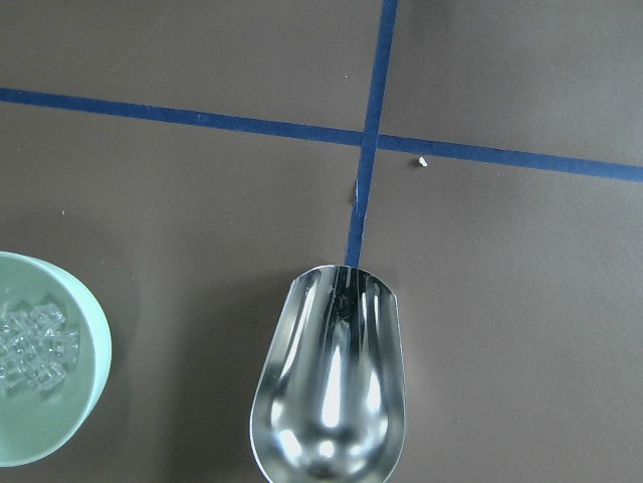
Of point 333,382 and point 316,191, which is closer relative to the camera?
point 333,382

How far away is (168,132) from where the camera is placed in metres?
0.335

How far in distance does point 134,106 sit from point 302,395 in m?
0.236

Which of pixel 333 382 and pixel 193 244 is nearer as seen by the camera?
pixel 333 382

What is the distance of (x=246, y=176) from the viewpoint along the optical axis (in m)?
0.331

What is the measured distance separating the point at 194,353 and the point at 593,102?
0.327 meters

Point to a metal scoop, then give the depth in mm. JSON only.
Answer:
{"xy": [331, 388], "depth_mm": 302}

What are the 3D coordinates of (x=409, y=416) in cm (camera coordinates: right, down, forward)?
(6.1, 12.4, 32.7)

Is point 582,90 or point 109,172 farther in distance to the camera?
point 109,172

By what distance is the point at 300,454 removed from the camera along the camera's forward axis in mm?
302

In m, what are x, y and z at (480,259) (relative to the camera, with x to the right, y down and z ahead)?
(0.109, 0.013, 0.320)

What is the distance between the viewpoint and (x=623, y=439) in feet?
1.036

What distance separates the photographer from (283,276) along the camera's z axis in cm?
33.1

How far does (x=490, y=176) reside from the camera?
318 millimetres

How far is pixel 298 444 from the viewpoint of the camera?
0.302 metres

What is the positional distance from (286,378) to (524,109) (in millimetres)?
241

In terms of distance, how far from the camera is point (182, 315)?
33.7 cm

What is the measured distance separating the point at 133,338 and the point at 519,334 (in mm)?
275
